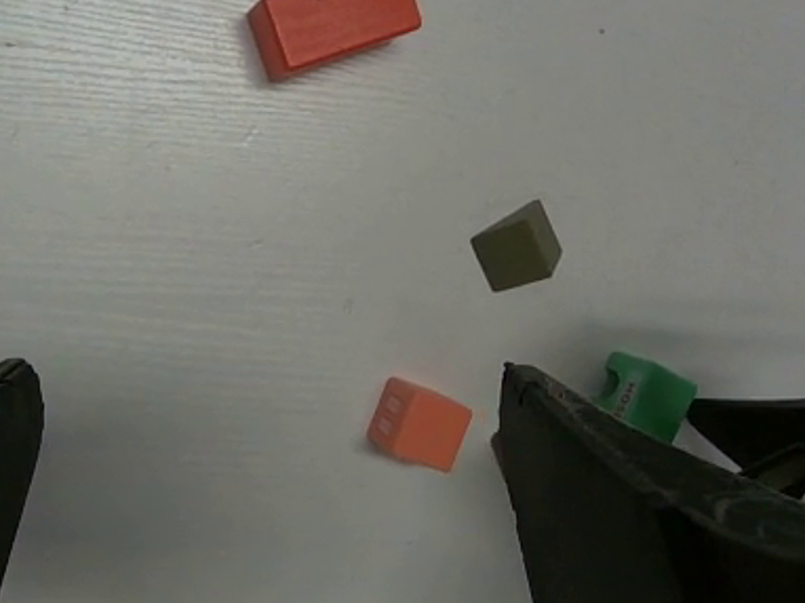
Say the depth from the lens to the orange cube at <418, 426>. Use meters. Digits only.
0.348
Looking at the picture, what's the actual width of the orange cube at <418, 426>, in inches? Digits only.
1.5
